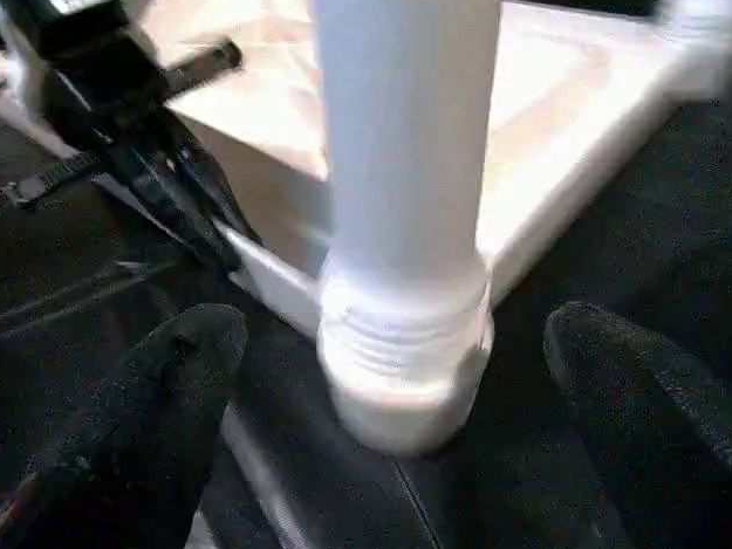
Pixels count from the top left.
does the spot at pixel x=569, y=427 sit further than 10 in away from the lens

No.

Does the camera see the spot at pixel x=57, y=173 from a shorter distance than the spot at pixel x=54, y=213?

Yes.

Find the distance between the spot at pixel x=559, y=248 and the camera.

9.5 in.

how far away is the spot at pixel x=664, y=320 from the camera in this shot

8.1 in.

please estimate depth for the spot at pixel x=418, y=453

6.5 in.

